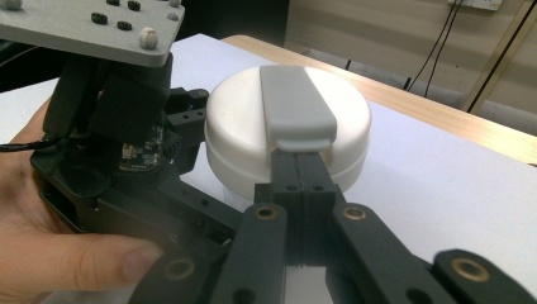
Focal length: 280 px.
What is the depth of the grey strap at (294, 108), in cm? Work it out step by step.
Actual span ≈ 2.3 cm
Edge pixels: (263, 111), (327, 105)
Span in the image = √((327 - 263)² + (111 - 105)²) = 64 px
Depth = focal length × actual span / span in the image = 280 × 2.3 / 64 = 10.1 cm
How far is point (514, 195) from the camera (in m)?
0.242
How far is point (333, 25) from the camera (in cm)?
140.0
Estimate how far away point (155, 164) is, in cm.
11.4
